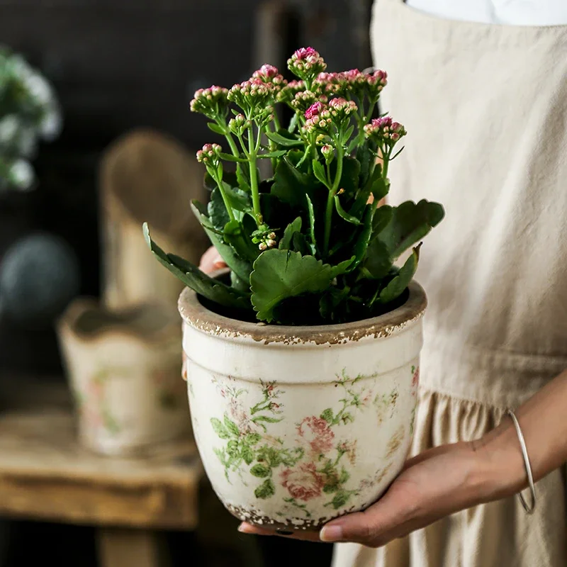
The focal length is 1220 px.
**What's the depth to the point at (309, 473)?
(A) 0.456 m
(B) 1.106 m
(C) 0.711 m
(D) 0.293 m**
(C) 0.711 m

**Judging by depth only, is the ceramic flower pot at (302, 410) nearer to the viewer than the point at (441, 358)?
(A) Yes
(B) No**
(A) Yes

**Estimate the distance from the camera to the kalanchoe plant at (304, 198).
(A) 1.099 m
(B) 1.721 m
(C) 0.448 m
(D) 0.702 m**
(D) 0.702 m

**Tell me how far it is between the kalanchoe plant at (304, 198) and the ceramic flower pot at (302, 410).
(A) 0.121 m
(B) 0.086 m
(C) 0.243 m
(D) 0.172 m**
(A) 0.121 m

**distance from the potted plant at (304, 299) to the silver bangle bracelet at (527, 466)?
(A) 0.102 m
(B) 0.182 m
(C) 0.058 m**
(B) 0.182 m

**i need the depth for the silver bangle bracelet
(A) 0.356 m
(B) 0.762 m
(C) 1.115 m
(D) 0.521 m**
(B) 0.762 m

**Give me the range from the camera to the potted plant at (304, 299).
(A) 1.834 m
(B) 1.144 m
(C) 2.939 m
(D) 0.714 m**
(D) 0.714 m

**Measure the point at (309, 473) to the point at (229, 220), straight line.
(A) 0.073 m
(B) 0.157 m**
(B) 0.157 m

